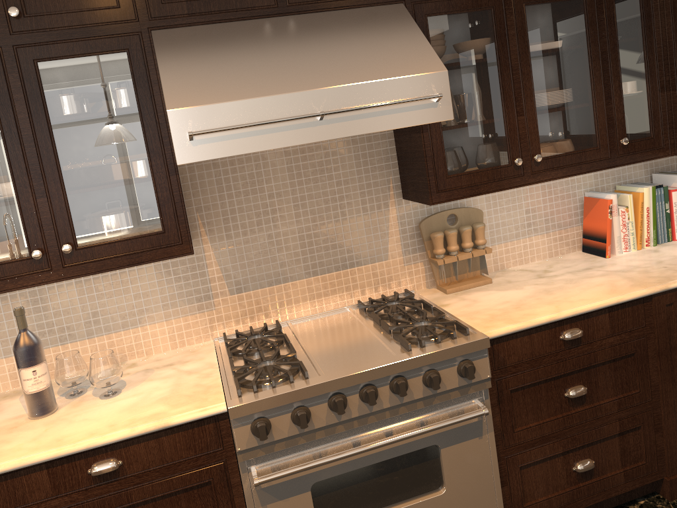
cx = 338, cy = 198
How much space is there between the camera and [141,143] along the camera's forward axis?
6.63 ft

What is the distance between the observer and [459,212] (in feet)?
8.61

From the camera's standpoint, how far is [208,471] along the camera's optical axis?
1.87m

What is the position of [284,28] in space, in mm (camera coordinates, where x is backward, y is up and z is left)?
(-2054, 598, 190)

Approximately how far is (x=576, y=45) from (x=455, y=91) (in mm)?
593

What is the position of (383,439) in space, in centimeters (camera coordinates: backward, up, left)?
(-197, -81, -15)

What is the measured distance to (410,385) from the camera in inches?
77.8

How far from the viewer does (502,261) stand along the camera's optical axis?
9.11 feet

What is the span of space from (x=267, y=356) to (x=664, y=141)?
1963 mm

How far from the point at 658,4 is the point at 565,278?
1252mm

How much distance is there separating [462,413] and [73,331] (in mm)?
1518

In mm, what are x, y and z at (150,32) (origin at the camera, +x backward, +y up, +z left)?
(-1989, 568, 641)

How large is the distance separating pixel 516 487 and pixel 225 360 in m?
1.19

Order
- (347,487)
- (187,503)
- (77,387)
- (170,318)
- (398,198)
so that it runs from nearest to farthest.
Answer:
1. (187,503)
2. (347,487)
3. (77,387)
4. (170,318)
5. (398,198)

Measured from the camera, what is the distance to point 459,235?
2.64m

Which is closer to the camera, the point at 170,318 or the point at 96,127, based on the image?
the point at 96,127

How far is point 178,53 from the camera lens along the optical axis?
1.92 metres

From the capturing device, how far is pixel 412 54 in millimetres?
2016

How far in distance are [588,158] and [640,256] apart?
0.55m

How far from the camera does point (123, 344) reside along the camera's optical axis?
7.70ft

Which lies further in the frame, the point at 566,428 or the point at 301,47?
the point at 566,428

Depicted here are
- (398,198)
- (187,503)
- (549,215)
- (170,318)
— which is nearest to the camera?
(187,503)

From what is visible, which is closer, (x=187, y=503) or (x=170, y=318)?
(x=187, y=503)
